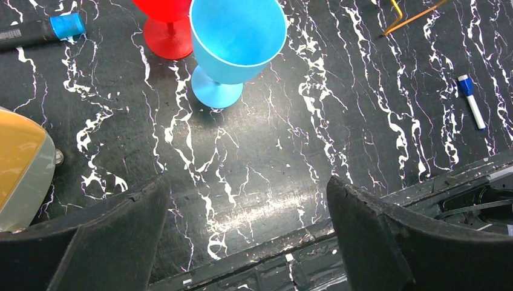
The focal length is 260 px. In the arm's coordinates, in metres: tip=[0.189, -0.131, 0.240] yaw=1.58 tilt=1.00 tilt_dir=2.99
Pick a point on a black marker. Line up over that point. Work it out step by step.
Black marker: pixel (40, 31)
Spot straight below the gripper: (209, 177)
Offset right in the image ≈ -0.213 m
Offset up in the image ≈ 0.176 m
Image right, in the arm's axes = (cos(yaw), sin(yaw)) = (cos(1.58), sin(1.58)) = (-0.009, 1.000)
Image up, in the arm's axes = (-sin(yaw), cos(yaw)) = (-1.000, -0.009)
Move = offset right * image right + offset up * image up = -0.213 * (-0.009, 1.000) + 0.176 * (-1.000, -0.009) = (-0.174, -0.215) m
Goal = tip + move = (0.189, -0.131) + (-0.174, -0.215) = (0.015, -0.346) m
Distance to move = sqrt((-0.174)^2 + (-0.215)^2) = 0.277 m
Already lined up (within 0.02 m)? 0.277 >= 0.02, so no
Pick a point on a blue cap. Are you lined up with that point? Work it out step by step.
Blue cap: pixel (68, 26)
Spot straight below the gripper: (209, 177)
Offset right in the image ≈ -0.183 m
Offset up in the image ≈ 0.187 m
Image right, in the arm's axes = (cos(yaw), sin(yaw)) = (cos(1.58), sin(1.58)) = (-0.009, 1.000)
Image up, in the arm's axes = (-sin(yaw), cos(yaw)) = (-1.000, -0.009)
Move = offset right * image right + offset up * image up = -0.183 * (-0.009, 1.000) + 0.187 * (-1.000, -0.009) = (-0.185, -0.185) m
Goal = tip + move = (0.189, -0.131) + (-0.185, -0.185) = (0.004, -0.316) m
Distance to move = sqrt((-0.185)^2 + (-0.185)^2) = 0.262 m
Lined up (within 0.02 m)? 0.262 >= 0.02, so no
